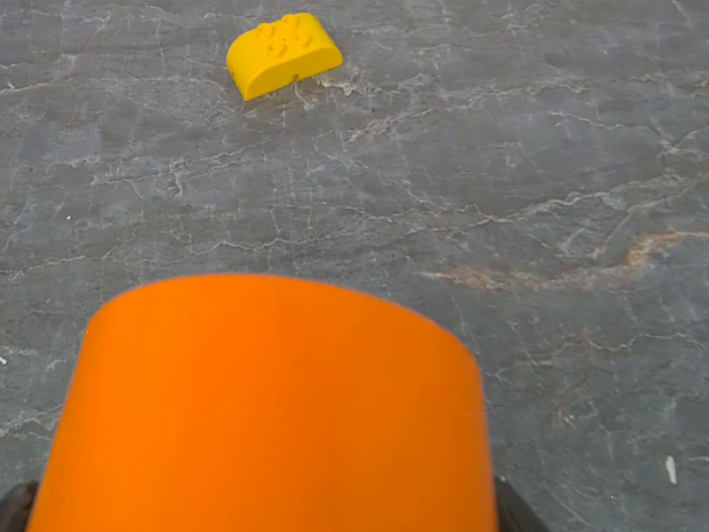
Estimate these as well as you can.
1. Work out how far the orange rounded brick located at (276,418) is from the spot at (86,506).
2.3cm
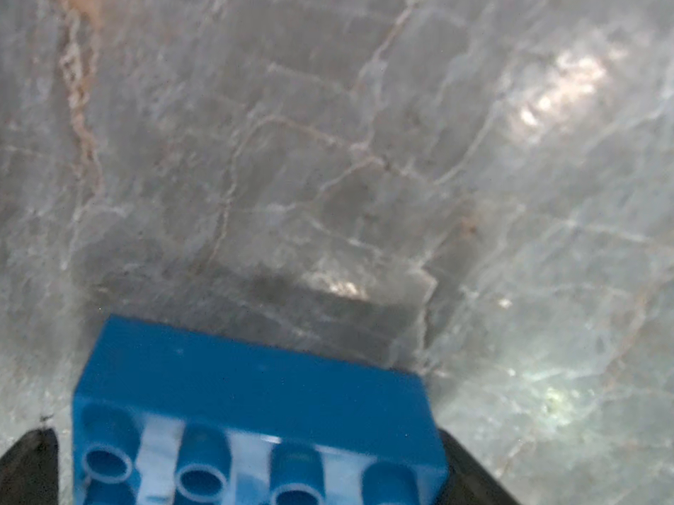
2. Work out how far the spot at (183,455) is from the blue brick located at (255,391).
1.5cm
